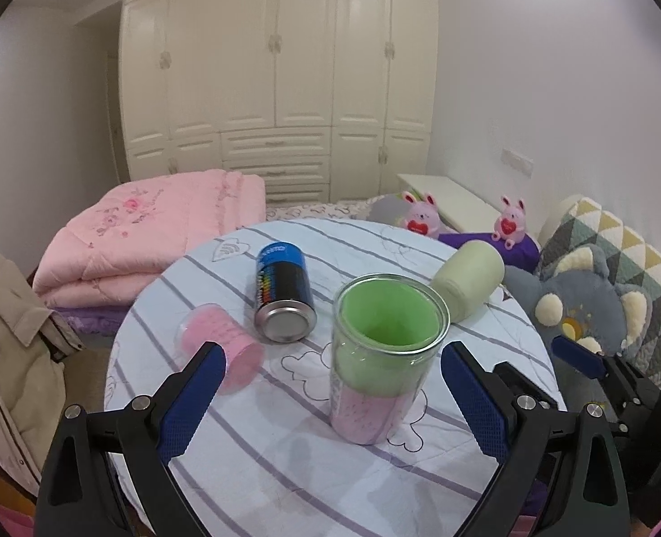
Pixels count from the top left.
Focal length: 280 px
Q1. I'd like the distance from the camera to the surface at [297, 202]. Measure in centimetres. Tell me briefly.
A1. The surface at [297, 202] is at a depth of 205.3 cm.

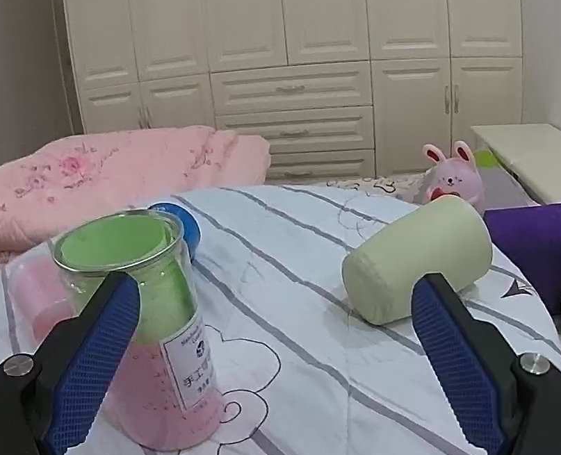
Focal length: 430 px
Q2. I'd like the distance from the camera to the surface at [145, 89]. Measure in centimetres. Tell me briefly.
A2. The surface at [145, 89] is at a depth of 205.9 cm.

